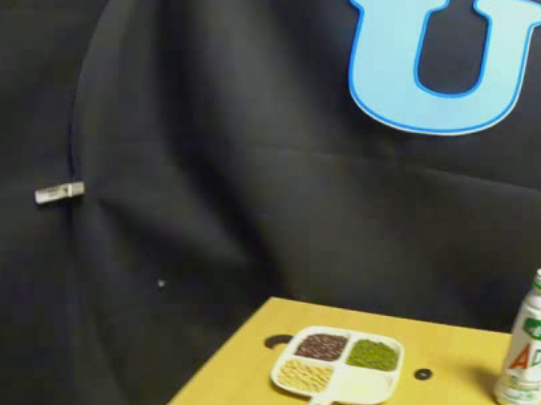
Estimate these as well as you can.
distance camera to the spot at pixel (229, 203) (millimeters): 781
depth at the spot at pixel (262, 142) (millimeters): 746
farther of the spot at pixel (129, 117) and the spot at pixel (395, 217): spot at pixel (129, 117)
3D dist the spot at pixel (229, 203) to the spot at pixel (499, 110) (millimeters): 493
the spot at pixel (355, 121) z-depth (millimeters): 700
